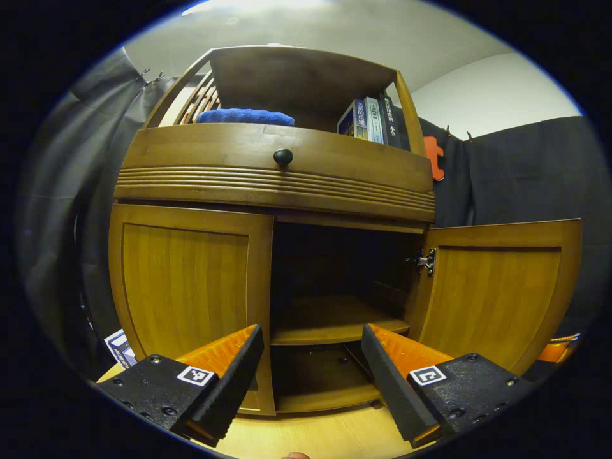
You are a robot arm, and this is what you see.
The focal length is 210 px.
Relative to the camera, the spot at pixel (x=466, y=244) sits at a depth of 211 millimeters.
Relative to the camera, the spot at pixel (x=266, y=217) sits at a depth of 265 millimeters.
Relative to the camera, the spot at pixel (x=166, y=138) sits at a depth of 233 millimeters.
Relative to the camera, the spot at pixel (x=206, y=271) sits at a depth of 252 millimeters.
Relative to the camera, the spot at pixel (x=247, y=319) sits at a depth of 258 millimeters.
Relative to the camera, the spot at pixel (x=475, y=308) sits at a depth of 175 millimeters.
